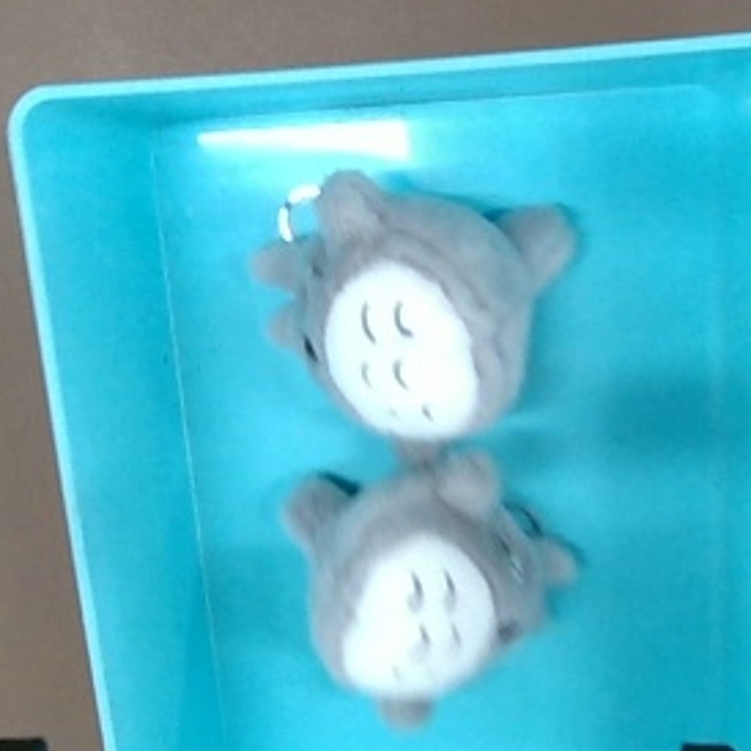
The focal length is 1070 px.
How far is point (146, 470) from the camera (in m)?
0.407
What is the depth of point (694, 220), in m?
0.411
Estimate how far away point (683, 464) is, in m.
0.437
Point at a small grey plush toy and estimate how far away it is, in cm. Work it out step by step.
Position in the image: (431, 582)
Opposite edges: (313, 643), (500, 491)
Span in the image = √((500 − 313)² + (643 − 491)²) = 241 px
True span ≈ 9.0 cm
Distance from the camera = focal length × true span ÷ span in the image = 1070 × 9.0 ÷ 241 = 40.0 cm
